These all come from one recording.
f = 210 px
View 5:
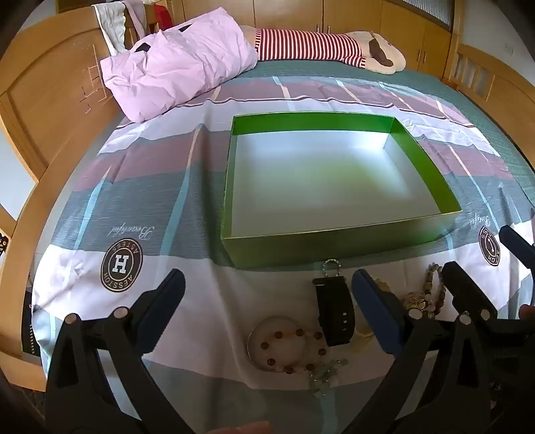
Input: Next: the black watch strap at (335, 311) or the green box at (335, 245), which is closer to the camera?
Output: Pretty sure it's the black watch strap.
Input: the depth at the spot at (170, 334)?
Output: Roughly 175 mm from the viewpoint.
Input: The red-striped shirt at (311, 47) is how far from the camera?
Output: 707 mm, roughly.
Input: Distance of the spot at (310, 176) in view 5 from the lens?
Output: The depth is 298 mm.
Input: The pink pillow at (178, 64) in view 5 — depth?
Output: It's roughly 431 mm from the lens.
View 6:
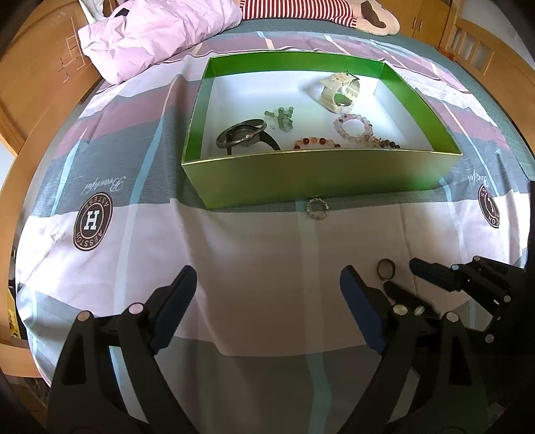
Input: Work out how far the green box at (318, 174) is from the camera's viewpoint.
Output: Close to 159 mm.
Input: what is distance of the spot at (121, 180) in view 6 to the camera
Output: Maybe 218 mm.
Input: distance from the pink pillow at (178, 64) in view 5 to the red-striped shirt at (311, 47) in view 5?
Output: About 635 mm apart.
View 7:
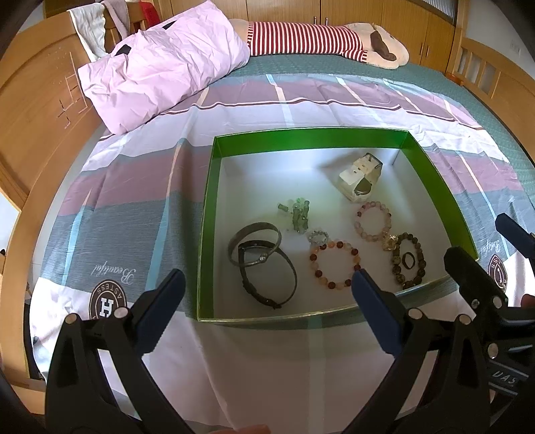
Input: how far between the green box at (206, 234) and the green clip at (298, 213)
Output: The distance is about 110 mm.
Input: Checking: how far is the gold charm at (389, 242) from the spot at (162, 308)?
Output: I'd say 243 mm.
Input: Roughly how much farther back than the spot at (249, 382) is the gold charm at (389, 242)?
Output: It's 69 mm farther away.
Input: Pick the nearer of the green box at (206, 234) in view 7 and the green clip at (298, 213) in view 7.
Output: The green box is in front.
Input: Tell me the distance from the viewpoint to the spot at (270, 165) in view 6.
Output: 144 mm.
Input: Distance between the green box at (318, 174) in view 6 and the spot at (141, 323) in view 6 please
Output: I'd say 153 mm.
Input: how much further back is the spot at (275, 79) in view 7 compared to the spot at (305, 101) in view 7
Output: Close to 87 mm.
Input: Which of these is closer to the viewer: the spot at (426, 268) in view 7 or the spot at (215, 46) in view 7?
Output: That's the spot at (426, 268) in view 7.
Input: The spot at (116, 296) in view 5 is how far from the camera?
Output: The spot at (116, 296) in view 5 sits about 197 mm away.
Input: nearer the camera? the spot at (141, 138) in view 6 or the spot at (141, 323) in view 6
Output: the spot at (141, 323) in view 6
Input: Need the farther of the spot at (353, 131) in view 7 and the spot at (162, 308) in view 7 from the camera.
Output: The spot at (353, 131) in view 7 is farther.
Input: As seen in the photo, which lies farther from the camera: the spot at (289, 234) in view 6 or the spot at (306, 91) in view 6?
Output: The spot at (306, 91) in view 6, I'd say.
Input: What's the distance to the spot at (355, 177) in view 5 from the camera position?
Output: It's 294 mm away.
